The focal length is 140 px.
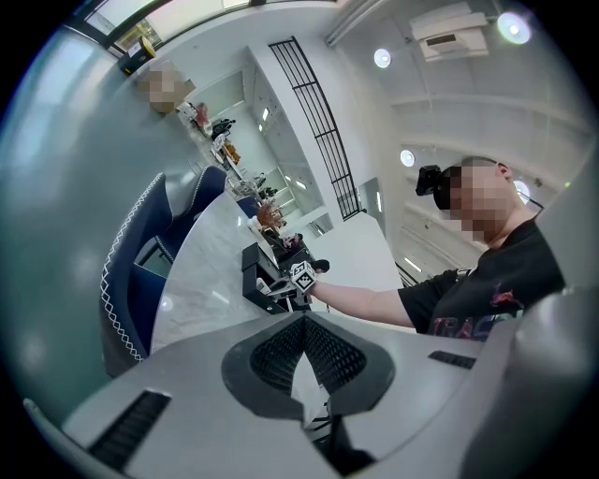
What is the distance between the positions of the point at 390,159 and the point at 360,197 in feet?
6.01

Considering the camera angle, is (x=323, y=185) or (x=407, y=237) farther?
(x=407, y=237)

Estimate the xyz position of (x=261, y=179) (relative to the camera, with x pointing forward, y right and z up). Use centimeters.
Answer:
(551.6, -167.9, 259.5)

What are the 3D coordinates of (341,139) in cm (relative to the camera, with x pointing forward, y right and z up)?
(360.6, 116.4, 301.6)

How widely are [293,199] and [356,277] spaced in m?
4.51

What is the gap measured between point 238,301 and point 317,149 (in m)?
4.37

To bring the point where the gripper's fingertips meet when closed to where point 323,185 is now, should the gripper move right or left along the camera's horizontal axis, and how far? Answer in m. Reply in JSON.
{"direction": "right", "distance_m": 0.668}

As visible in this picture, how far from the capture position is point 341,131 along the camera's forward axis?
3.48 m

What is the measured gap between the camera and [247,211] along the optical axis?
1.13 metres

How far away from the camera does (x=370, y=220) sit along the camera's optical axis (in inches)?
176.65

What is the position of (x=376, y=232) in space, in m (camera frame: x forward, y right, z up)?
(4.066, 2.302, 0.269)

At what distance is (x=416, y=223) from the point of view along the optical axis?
4942 mm

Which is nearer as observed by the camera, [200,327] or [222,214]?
[200,327]

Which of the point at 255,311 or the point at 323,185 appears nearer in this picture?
the point at 255,311

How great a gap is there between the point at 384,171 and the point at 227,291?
5.86m

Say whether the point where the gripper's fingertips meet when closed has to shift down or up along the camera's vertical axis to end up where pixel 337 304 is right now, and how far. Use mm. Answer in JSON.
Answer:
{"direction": "down", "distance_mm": 173}

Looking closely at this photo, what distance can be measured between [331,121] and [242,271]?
182.50 inches

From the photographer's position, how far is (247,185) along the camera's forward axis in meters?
2.22

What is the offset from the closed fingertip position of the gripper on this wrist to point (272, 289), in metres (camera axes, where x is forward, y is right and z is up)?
(0.419, -0.121, -0.135)

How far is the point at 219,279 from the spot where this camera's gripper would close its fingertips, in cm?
35.9

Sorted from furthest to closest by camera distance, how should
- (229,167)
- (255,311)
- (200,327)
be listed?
(229,167) > (255,311) > (200,327)

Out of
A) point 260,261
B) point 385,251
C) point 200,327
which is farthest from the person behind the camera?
point 385,251

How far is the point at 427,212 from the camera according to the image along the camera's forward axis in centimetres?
425.9

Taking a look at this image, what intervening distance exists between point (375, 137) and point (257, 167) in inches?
176.84

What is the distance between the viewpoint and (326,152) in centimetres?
377.6

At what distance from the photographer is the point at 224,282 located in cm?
38.2

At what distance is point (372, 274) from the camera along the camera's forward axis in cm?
327.6
